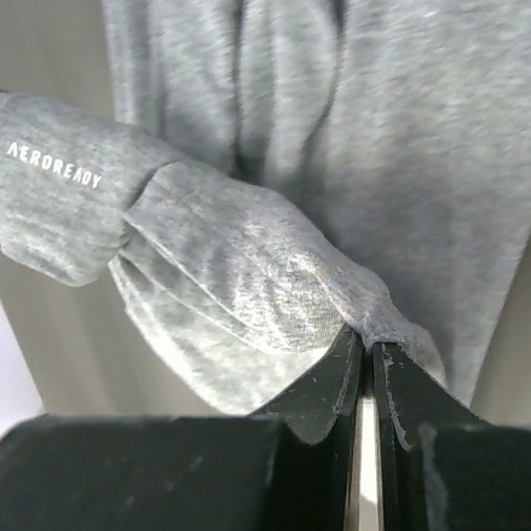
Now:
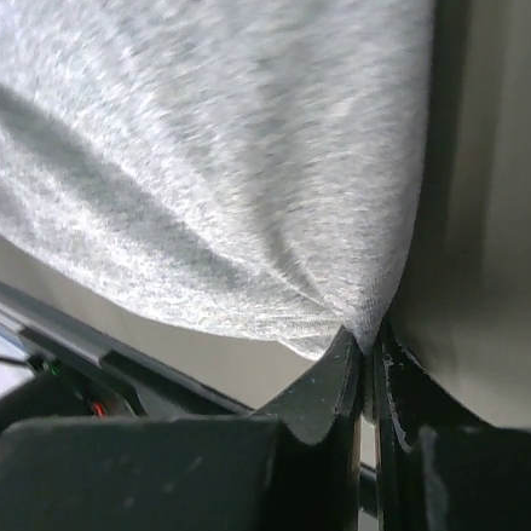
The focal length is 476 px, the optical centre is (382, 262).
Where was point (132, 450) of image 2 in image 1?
on the gripper
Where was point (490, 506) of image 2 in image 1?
on the gripper
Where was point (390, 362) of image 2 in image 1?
on the gripper
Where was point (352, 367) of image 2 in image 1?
on the gripper
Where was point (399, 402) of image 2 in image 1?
on the gripper
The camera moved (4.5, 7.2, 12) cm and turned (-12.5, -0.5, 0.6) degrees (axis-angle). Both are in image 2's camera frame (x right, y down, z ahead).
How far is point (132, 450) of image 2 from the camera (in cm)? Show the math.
Match in image 1: it moves with the camera, so can't triangulate
Estimated depth ~ 3.2 cm
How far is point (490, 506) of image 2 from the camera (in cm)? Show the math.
Match in image 1: it moves with the camera, so can't triangulate
Estimated depth ~ 3.0 cm
